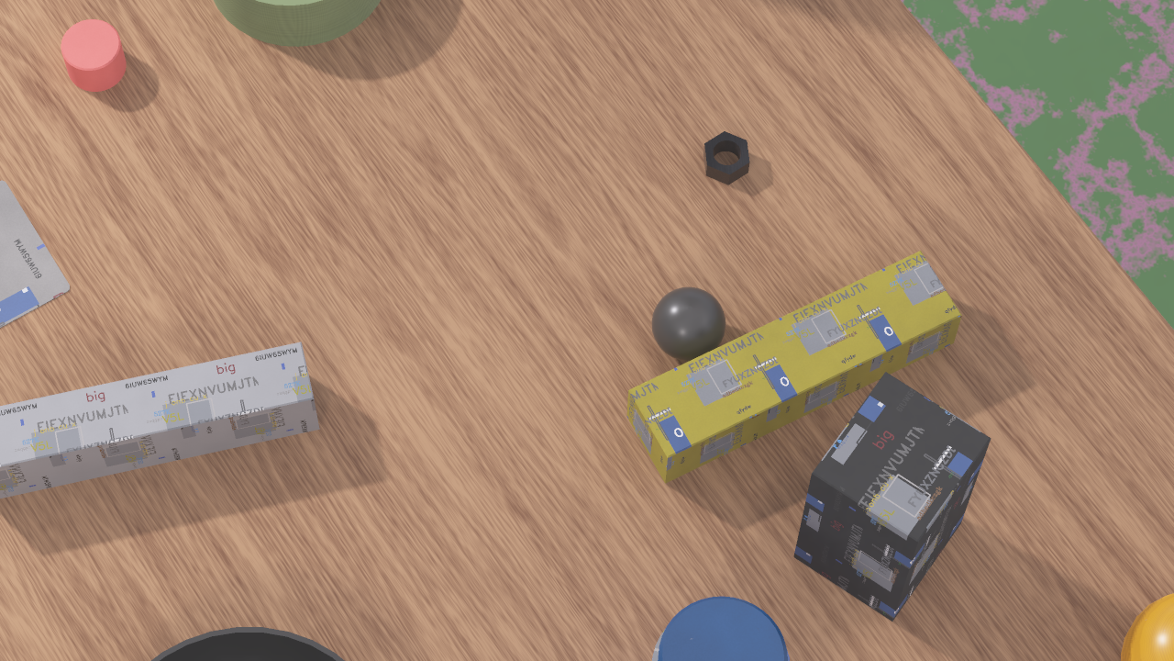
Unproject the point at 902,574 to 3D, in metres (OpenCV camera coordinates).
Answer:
(0.169, 0.131, 1.565)

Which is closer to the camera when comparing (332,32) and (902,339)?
(902,339)

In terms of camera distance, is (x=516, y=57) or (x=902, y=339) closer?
(x=902, y=339)

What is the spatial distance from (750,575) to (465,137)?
12.77 inches

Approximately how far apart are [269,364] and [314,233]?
0.116 m

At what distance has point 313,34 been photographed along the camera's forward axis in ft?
5.811

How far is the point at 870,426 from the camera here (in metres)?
1.542

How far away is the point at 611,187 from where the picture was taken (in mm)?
1743

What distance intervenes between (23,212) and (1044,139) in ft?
3.723

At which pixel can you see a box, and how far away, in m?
[889, 496], 1.526 m

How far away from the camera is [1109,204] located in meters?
2.559

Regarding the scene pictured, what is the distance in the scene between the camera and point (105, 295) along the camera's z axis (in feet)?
5.610

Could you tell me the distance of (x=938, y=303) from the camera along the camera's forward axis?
5.478ft

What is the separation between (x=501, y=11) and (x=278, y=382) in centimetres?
29.9

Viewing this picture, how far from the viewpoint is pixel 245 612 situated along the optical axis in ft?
5.342

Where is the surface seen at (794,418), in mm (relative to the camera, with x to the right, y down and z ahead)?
(119, 50, 1676)

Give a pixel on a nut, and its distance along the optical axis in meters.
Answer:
(726, 145), 1.748 meters

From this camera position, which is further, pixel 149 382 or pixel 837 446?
pixel 149 382

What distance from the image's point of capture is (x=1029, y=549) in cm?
164.9
